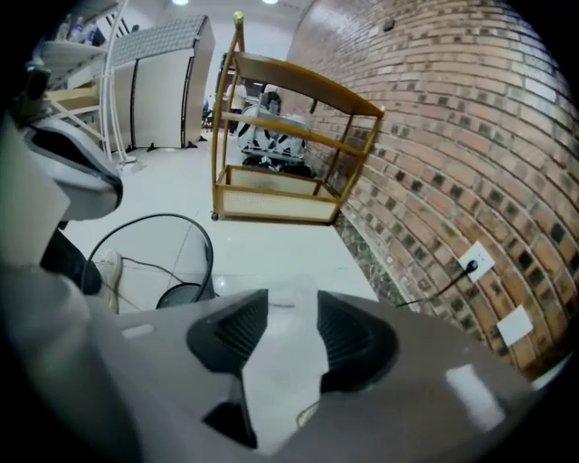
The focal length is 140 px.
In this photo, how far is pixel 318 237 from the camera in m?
0.72

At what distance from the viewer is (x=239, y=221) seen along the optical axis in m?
0.66

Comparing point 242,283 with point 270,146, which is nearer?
point 242,283

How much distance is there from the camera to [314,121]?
1.15 metres

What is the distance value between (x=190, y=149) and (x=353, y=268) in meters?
2.21

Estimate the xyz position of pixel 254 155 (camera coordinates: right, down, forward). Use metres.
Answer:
(-0.344, -0.670, 1.171)

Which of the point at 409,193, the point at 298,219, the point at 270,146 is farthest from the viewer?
the point at 270,146

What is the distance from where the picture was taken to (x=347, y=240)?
2.354 ft

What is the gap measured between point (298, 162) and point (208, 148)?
133.8 centimetres

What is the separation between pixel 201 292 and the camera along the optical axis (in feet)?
0.47

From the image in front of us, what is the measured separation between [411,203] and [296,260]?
512 mm

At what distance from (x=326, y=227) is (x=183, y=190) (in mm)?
935

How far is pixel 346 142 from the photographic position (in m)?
0.75

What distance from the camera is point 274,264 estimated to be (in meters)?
0.52

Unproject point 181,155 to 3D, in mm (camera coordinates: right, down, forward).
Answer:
(-1267, -825, 1215)

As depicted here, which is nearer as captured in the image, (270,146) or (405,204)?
(405,204)

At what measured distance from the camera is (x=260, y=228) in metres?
0.66
